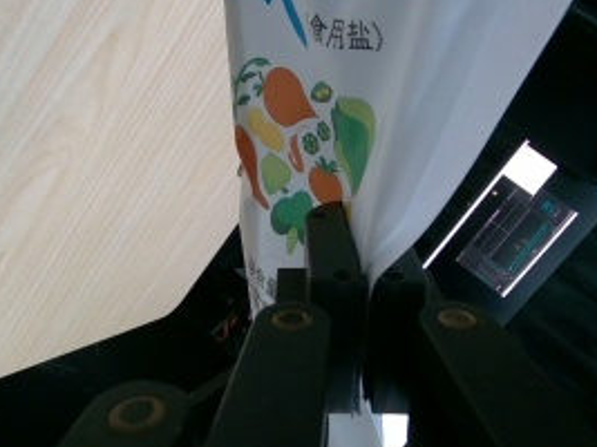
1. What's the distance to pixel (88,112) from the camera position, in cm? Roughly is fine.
About 29 cm
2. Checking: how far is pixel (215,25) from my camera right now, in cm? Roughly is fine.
About 33 cm
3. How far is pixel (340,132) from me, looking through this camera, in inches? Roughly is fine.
About 4 in
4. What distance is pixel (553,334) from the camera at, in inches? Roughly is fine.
About 74 in
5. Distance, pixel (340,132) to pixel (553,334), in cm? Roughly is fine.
About 210 cm
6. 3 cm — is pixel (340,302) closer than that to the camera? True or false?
False
